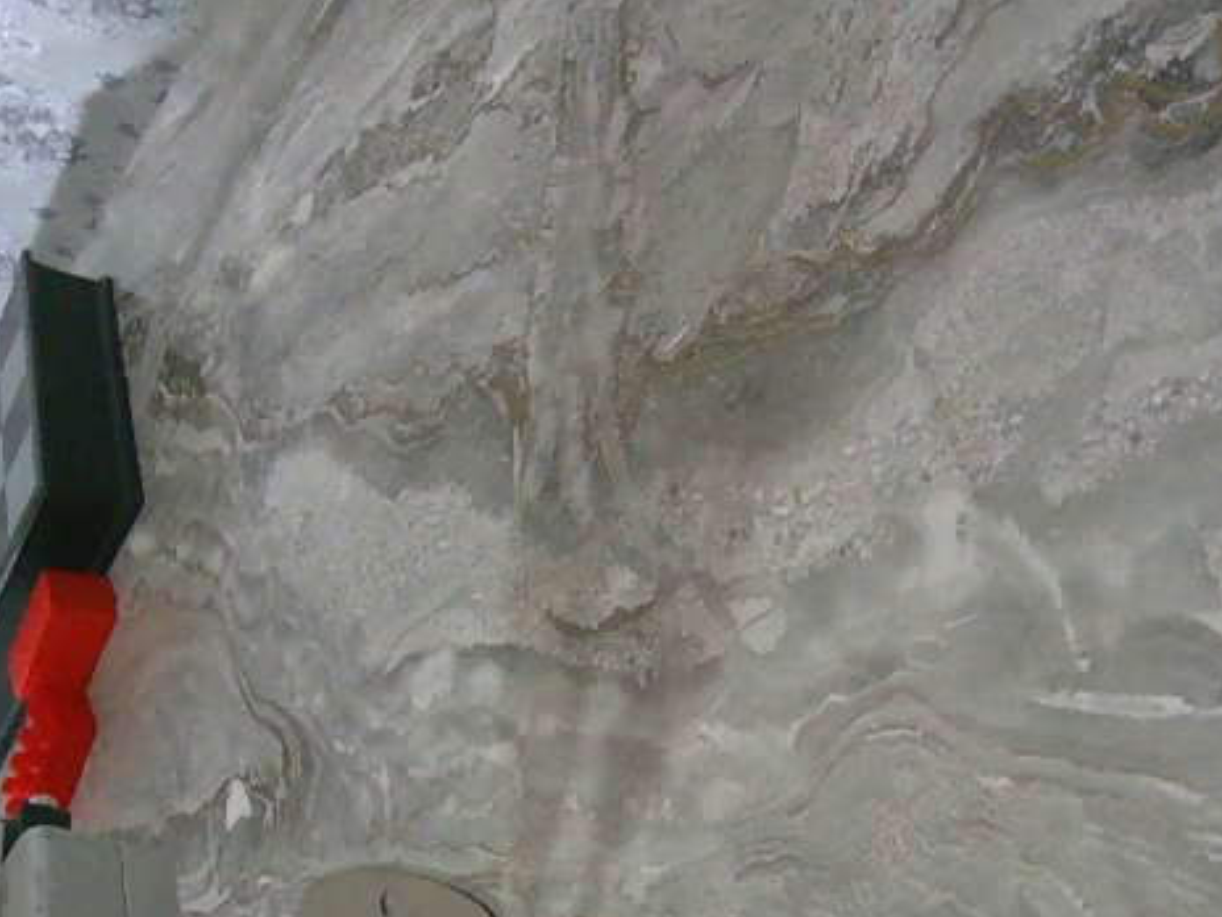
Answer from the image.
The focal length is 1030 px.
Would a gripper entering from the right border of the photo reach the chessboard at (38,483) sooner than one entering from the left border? no
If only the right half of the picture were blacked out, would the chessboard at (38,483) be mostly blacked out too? no
